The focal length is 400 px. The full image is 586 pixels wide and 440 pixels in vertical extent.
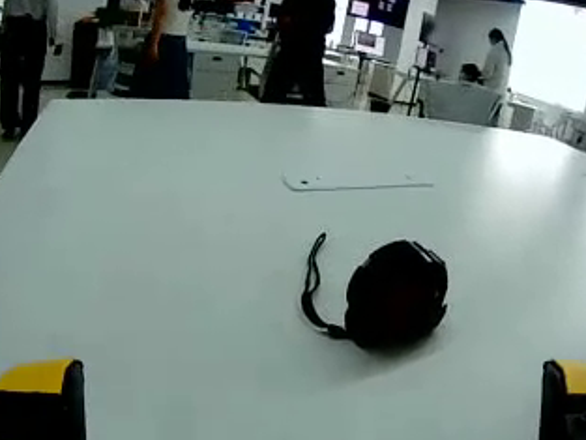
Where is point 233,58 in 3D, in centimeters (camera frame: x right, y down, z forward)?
(-52.7, -134.4, 312.2)

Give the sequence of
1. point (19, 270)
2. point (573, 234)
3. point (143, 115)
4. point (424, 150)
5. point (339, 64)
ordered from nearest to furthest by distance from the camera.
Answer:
point (19, 270), point (573, 234), point (143, 115), point (424, 150), point (339, 64)

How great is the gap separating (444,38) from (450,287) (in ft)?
24.938

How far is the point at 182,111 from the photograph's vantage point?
0.943 metres

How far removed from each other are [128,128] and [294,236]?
493 mm

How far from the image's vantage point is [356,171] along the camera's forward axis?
28.20 inches

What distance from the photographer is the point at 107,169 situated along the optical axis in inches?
21.82

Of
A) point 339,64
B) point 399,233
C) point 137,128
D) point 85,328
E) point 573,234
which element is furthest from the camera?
point 339,64

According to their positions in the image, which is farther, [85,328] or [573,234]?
[573,234]

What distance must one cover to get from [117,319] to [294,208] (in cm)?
29.8

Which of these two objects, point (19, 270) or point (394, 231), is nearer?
point (19, 270)

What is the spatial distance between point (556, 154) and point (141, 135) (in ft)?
5.093

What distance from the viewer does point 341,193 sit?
0.612m

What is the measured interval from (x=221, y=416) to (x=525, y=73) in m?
6.881

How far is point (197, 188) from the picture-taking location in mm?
545

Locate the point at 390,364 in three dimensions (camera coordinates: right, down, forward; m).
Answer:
(0.077, 0.119, 0.301)

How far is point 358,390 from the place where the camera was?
27.2 centimetres

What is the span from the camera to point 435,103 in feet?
5.819

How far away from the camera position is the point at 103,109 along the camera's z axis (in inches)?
34.03

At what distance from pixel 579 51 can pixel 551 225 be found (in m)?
5.816

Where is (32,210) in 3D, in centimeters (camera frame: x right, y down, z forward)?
(-32.0, -0.4, 41.0)

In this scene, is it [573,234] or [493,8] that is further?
[493,8]

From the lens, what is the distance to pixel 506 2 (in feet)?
17.497
